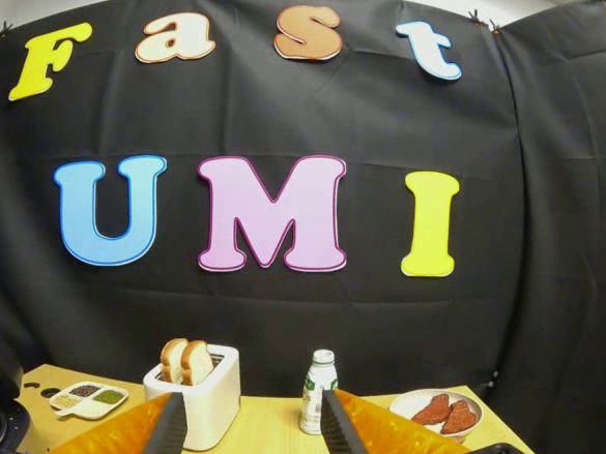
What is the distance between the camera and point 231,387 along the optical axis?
55.7 centimetres

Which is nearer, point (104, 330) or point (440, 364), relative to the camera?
point (104, 330)

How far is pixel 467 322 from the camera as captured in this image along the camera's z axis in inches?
33.50

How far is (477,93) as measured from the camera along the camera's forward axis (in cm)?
92.7

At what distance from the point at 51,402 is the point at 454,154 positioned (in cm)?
125.1

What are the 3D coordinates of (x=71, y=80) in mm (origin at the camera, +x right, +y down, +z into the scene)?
(-650, -518, 711)

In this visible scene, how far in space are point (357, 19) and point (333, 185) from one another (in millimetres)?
690

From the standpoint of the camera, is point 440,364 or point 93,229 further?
point 440,364

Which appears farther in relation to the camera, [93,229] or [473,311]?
[473,311]

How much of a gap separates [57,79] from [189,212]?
0.66 meters

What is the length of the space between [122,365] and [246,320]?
0.37 metres

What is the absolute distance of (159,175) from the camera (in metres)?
0.76

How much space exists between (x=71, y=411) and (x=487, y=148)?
134.6cm

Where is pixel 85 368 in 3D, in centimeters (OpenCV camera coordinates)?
(-58.4, 44.3, 68.6)

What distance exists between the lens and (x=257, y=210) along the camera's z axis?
0.79 m

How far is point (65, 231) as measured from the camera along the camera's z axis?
70.8 cm

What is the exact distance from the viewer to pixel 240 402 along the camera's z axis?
65.0 cm

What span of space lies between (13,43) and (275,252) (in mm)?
1231

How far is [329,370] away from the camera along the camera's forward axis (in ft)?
1.78

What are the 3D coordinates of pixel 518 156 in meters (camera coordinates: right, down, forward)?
(0.743, -0.277, 0.930)

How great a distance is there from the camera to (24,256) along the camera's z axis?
64.8 centimetres
